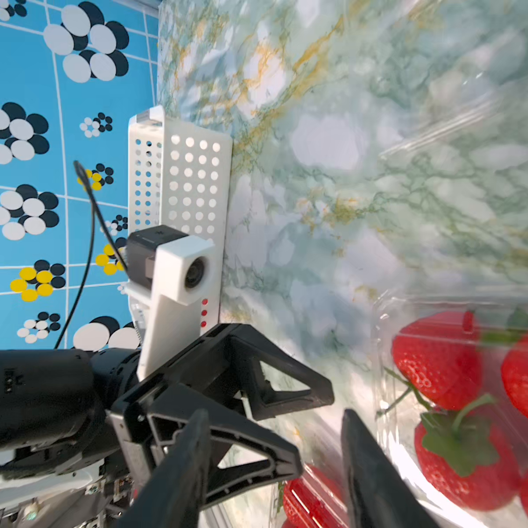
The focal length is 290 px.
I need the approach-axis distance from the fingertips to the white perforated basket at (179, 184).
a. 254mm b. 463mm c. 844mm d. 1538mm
a
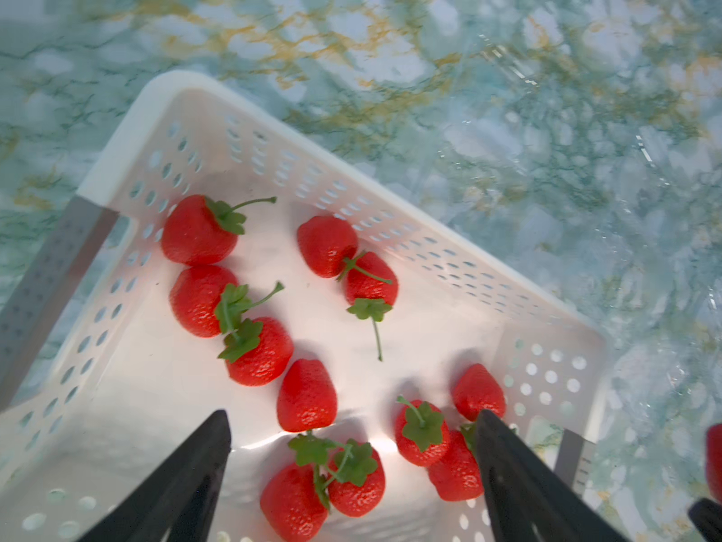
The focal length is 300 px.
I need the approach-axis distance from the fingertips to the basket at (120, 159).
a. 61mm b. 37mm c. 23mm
a
